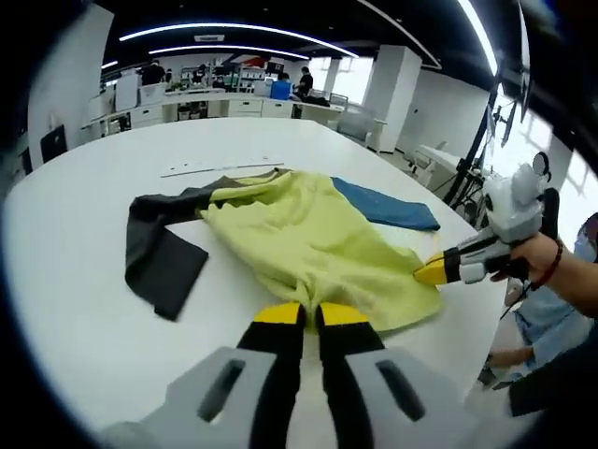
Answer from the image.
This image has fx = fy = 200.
**Which one is closer to the lens, the thin pale strip at (220,169) or the garment at (308,238), in this image? Return JSON.**
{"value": "garment"}

**please estimate depth for point (192,171)
Answer in inches. Round it. Return JSON.**
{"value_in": 14}

**Can you estimate how far point (201,89) is from the thin pale strip at (220,169), in inches? Round it. Return JSON.**
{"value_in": 196}

**For this image, determine the depth of point (377,137). Answer in inches. Round it. Return JSON.**
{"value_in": 137}

**What's the camera's distance to point (265,185), in inches? Round it. Return JSON.**
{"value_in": 12}

